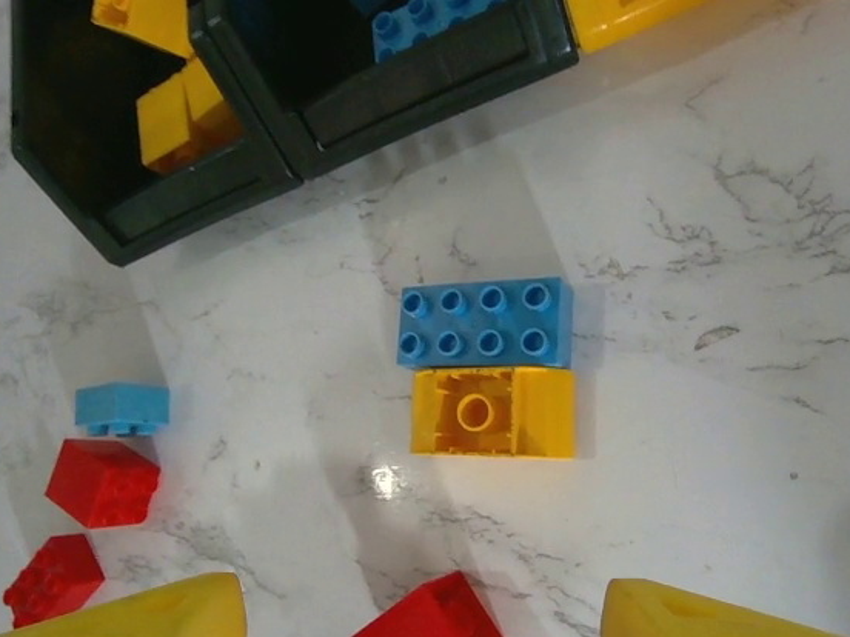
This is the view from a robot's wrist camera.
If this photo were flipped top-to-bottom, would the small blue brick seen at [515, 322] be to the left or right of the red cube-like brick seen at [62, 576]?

right

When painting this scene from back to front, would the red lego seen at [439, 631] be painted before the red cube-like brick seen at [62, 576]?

no

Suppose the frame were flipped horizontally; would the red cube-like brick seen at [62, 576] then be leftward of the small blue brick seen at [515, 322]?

no

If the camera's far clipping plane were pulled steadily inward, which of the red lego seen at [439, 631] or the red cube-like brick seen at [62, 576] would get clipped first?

the red cube-like brick

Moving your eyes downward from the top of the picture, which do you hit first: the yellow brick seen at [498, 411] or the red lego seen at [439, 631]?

the yellow brick

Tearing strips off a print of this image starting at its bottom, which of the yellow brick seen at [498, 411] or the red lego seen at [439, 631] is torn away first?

the red lego

